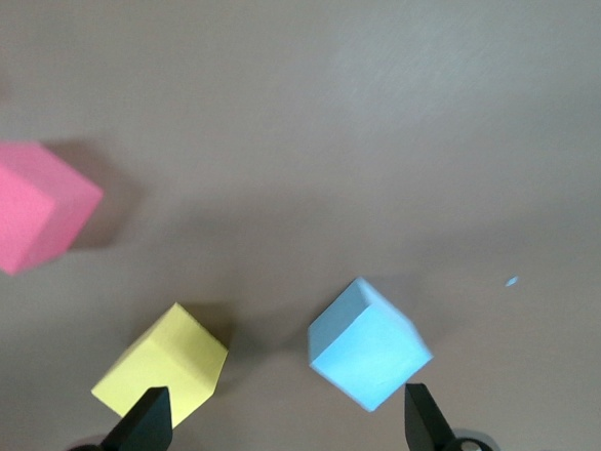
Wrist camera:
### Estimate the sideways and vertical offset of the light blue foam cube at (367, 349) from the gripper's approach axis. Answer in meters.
Right by 0.048 meters, down by 0.022 meters

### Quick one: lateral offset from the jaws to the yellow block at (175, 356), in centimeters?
Left by 8.4 centimeters

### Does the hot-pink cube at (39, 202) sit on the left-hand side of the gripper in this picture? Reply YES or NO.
YES

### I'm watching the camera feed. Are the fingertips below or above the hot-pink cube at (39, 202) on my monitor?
Below

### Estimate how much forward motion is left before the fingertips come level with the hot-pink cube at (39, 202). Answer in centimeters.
9.1 centimeters

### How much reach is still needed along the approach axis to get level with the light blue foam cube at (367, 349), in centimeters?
10.6 centimeters

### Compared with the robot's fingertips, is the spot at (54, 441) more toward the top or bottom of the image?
Bottom

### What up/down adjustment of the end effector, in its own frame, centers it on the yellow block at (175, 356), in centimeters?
Down by 2.9 centimeters

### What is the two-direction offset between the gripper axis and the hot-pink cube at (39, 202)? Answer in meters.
Left by 0.158 meters, up by 0.078 meters

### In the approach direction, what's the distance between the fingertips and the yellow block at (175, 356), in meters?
0.110 meters

